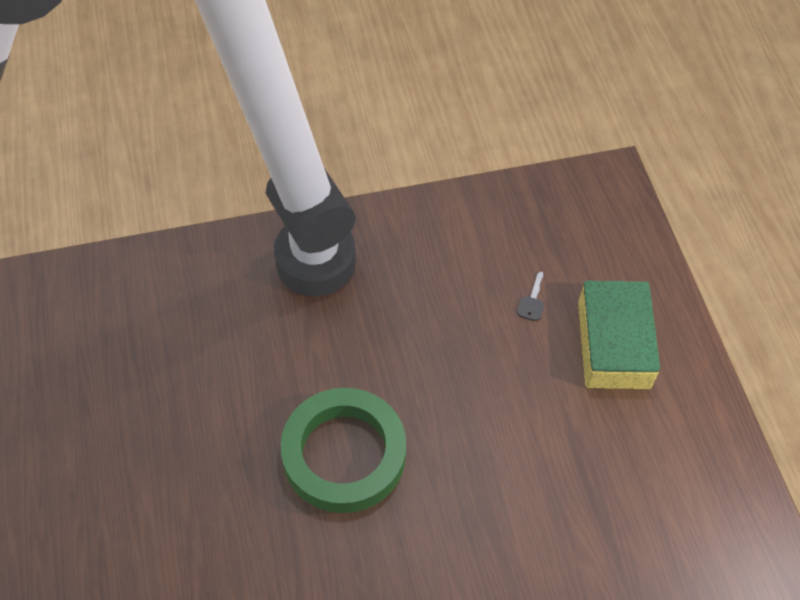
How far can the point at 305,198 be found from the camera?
960 millimetres

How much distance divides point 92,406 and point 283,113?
349 mm

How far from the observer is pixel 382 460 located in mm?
958

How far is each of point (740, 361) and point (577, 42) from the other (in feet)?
2.526

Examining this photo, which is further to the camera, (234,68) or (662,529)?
(662,529)

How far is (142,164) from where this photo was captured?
80.26 inches

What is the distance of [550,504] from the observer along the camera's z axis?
0.964 meters

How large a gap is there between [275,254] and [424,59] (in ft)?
4.002

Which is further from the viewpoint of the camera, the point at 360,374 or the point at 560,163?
the point at 560,163

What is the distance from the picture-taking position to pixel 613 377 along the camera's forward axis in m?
1.005

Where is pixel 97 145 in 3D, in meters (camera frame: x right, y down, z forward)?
(-0.575, -0.293, 2.062)

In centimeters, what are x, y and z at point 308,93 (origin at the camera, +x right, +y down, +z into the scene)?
(-18.0, -40.7, 213.7)

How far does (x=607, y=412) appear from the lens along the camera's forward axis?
101.2 centimetres

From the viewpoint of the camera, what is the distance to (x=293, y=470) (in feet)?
3.125

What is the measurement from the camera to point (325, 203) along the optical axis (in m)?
0.976

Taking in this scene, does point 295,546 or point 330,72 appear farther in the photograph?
point 330,72

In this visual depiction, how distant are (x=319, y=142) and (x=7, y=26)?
56.18 inches
